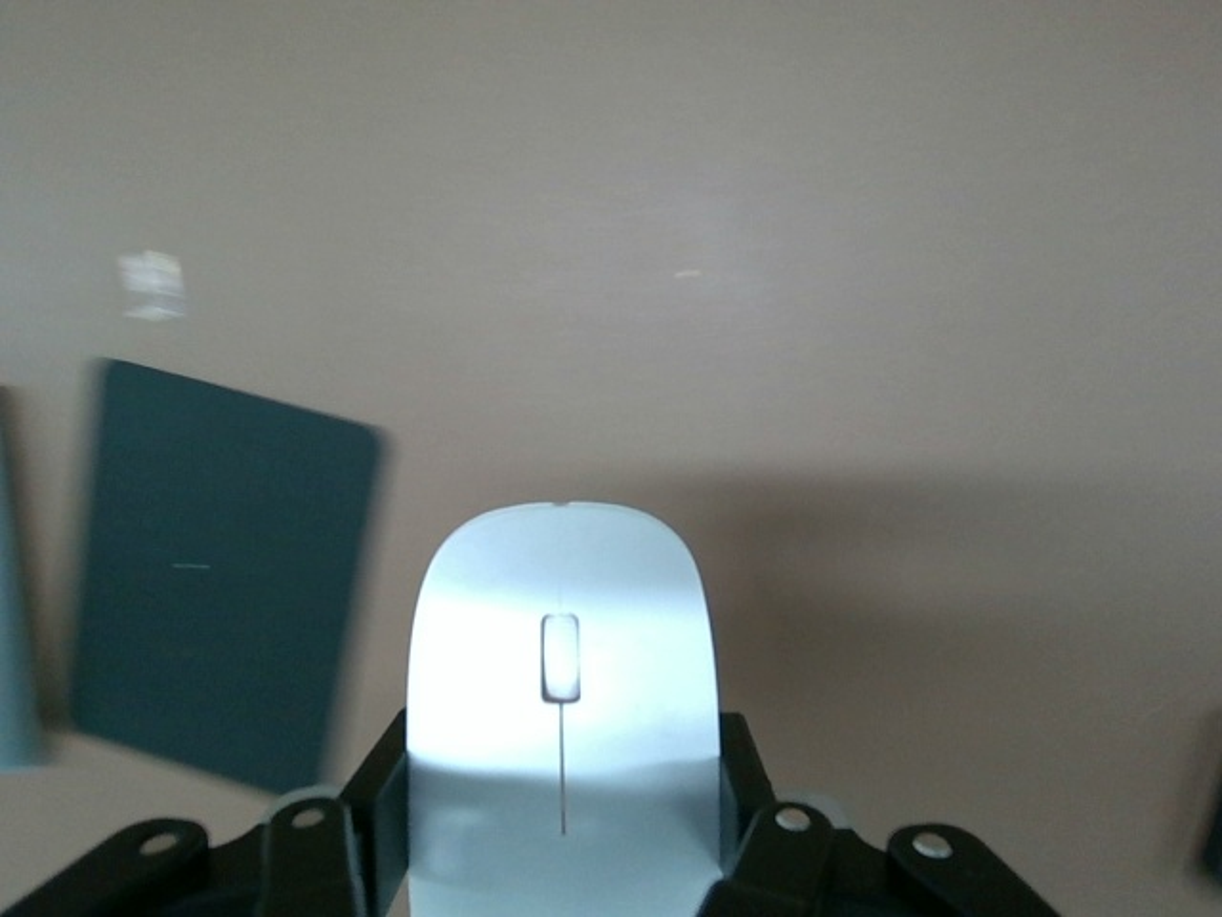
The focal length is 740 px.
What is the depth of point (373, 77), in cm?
32.5
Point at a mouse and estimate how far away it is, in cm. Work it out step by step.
Location: (566, 740)
Edges: (407, 712), (716, 708)
Span in the image = sqrt((716 - 407)^2 + (712 - 708)^2) = 309 px
Actual span: about 5.9 cm
Depth = focal length * actual span / span in the image = 740 * 5.9 / 309 = 14.1 cm
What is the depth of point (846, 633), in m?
0.33
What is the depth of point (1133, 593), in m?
0.31
